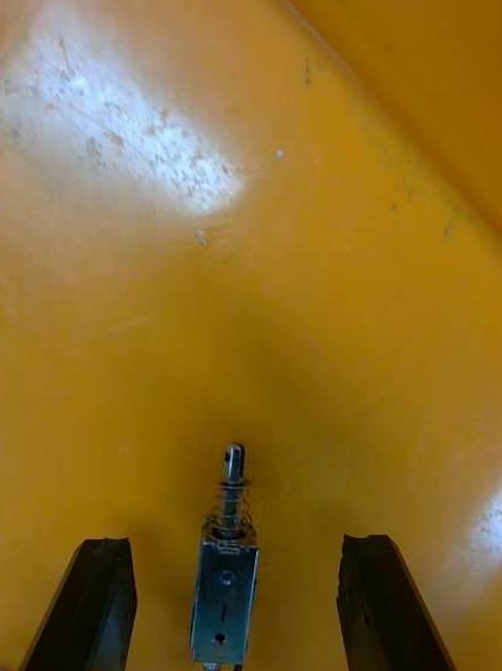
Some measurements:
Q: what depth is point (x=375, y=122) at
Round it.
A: 0.12 meters.
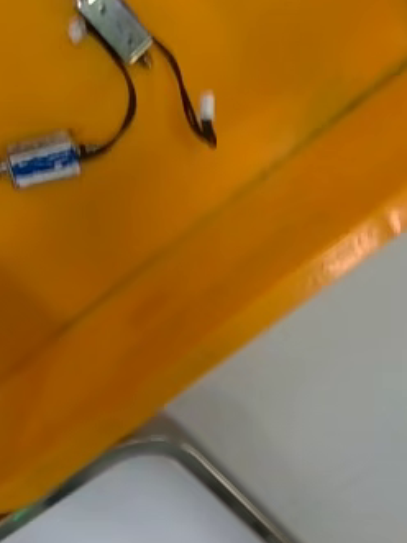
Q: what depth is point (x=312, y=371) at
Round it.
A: 0.38 meters.
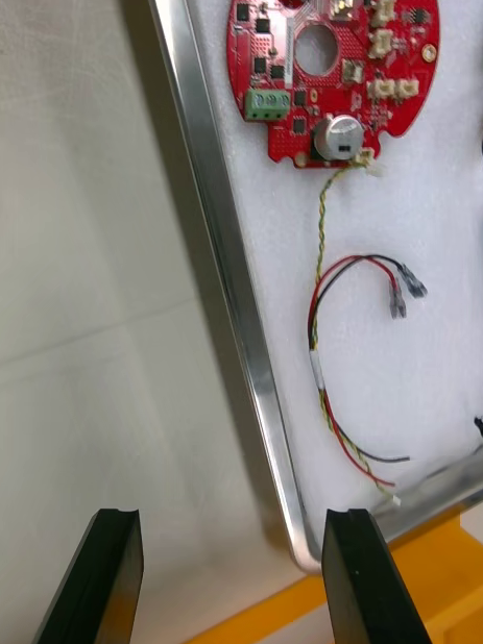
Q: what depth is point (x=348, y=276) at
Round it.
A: 0.22 meters.
